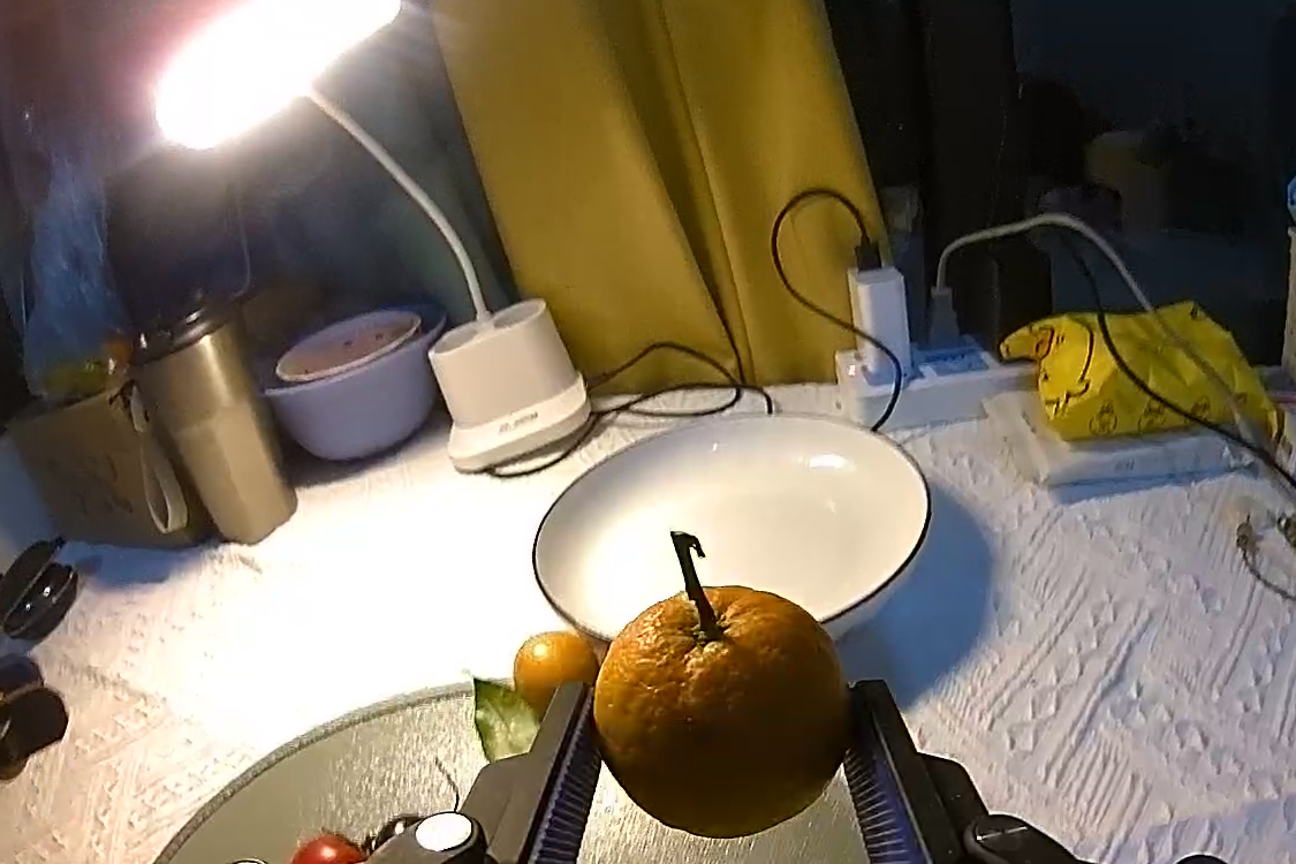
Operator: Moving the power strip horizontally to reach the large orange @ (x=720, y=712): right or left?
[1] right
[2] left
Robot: [2] left
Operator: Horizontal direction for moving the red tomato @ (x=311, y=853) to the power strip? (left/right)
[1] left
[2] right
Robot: [2] right
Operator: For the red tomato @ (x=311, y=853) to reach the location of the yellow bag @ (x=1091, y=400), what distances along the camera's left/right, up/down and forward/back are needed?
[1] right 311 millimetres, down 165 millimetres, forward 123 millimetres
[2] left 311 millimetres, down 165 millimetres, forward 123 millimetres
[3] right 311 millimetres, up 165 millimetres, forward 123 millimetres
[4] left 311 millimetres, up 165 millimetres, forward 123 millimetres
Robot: [3] right 311 millimetres, up 165 millimetres, forward 123 millimetres
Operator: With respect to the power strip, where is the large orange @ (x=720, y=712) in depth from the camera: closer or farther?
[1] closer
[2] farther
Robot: [1] closer
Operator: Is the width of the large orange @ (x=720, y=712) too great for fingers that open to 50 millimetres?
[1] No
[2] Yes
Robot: [1] No
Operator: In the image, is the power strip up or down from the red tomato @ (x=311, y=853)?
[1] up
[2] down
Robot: [1] up
